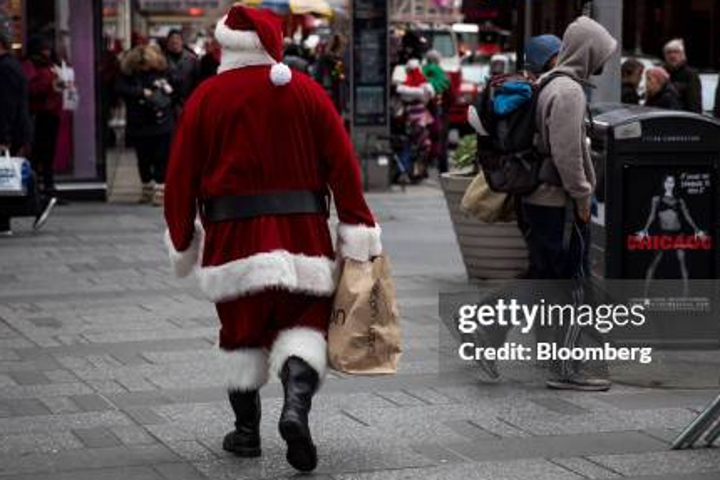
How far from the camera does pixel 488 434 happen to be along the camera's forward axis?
7.05m

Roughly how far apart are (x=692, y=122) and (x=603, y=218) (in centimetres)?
71

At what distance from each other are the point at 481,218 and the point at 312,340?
2443mm

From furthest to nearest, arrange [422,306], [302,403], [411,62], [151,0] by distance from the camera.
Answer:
1. [151,0]
2. [411,62]
3. [422,306]
4. [302,403]

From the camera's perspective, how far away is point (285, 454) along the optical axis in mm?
6671

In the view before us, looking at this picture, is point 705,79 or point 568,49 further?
point 705,79

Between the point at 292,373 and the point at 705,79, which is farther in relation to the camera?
the point at 705,79

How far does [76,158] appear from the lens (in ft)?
61.3

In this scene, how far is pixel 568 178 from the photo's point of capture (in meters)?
7.90

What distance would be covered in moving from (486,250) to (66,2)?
953 cm

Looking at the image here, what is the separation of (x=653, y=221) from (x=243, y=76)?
3.43 meters

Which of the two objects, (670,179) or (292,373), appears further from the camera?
(670,179)

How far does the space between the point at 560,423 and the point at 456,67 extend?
959 inches

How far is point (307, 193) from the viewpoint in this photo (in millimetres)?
6461

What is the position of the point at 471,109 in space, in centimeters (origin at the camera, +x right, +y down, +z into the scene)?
(56, -66, 843)

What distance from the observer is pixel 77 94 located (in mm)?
18641

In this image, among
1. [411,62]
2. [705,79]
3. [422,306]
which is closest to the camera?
[422,306]

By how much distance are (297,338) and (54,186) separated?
11.6 meters

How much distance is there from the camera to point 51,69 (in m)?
17.0

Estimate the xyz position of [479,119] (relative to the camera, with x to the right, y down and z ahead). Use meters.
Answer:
(0.60, -0.60, 8.33)

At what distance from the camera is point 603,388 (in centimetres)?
804

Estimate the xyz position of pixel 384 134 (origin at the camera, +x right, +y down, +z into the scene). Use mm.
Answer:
(287, -1248, 19768)

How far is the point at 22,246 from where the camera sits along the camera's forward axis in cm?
1400
